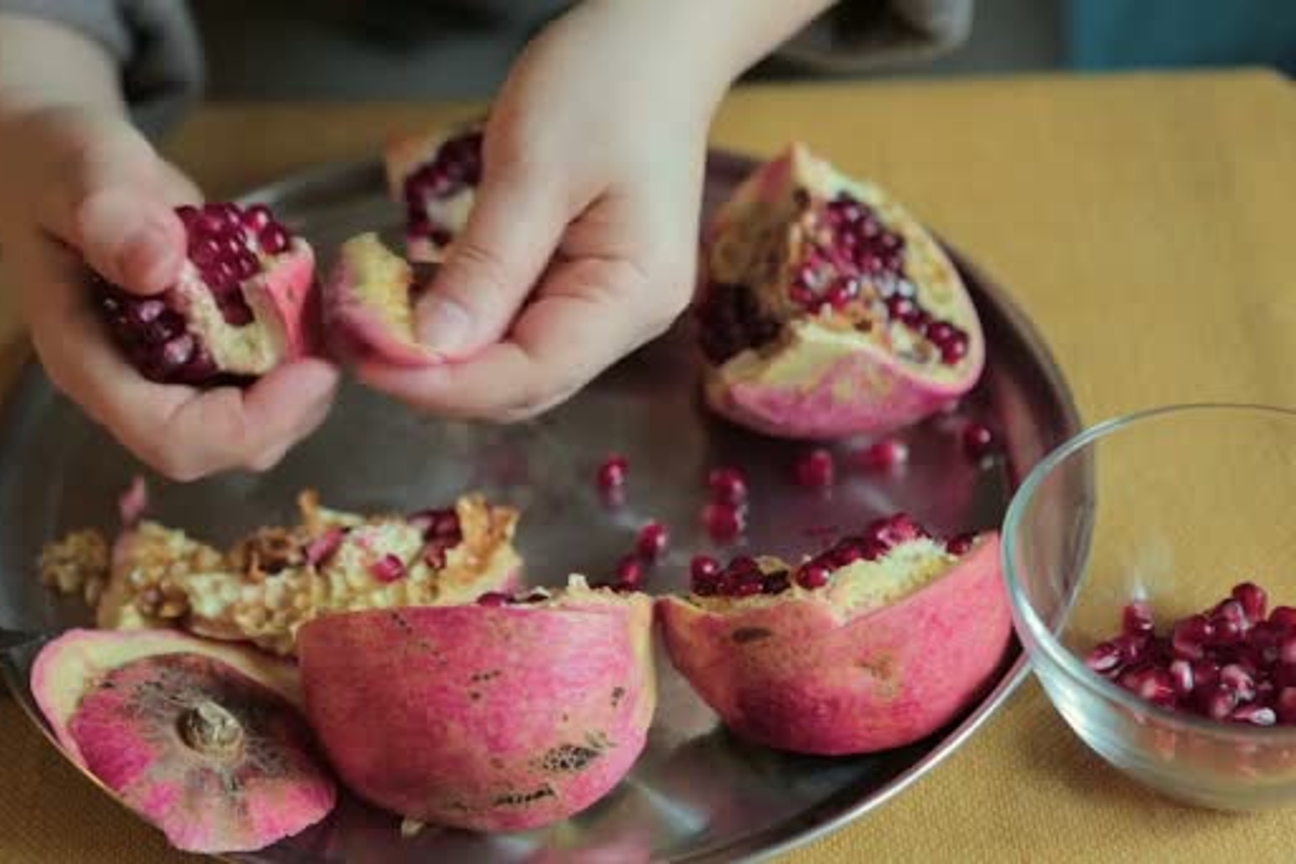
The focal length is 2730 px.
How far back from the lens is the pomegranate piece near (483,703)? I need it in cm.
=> About 58 cm.
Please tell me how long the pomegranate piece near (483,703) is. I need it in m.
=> It comes to about 0.07 m.
